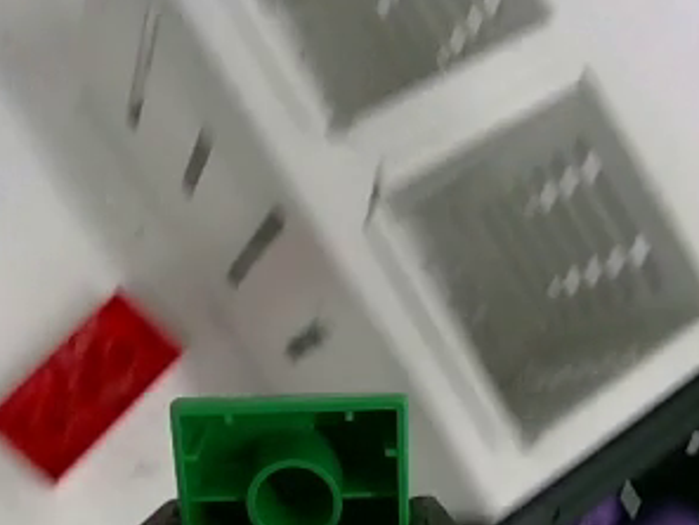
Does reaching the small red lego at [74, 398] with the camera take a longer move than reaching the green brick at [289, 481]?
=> yes
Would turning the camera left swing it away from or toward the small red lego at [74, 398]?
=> toward
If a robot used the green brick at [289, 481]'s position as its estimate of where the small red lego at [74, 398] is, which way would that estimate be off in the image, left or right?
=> right
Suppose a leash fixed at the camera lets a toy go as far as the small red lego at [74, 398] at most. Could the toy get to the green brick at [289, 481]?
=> yes
